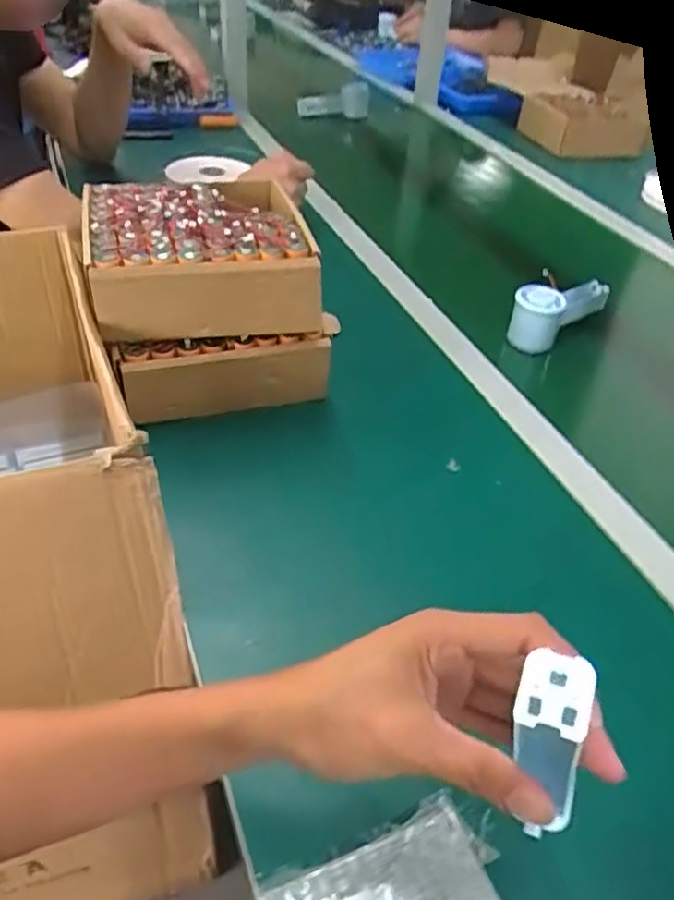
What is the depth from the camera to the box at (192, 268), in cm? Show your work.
Edges: (82, 261), (320, 261)
Actual size across the view ~ 21.5 cm
Apparent size = 320 - 82 = 238 px
Focal length ~ 680 px
Depth = focal length * actual size / apparent size = 680 * 21.5 / 238 = 61.4 cm
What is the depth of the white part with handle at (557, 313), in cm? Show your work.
Edges: (512, 307), (604, 307)
Actual size across the view ~ 10.5 cm
Apparent size = 604 - 512 = 92 px
Depth = focal length * actual size / apparent size = 680 * 10.5 / 92 = 77.6 cm
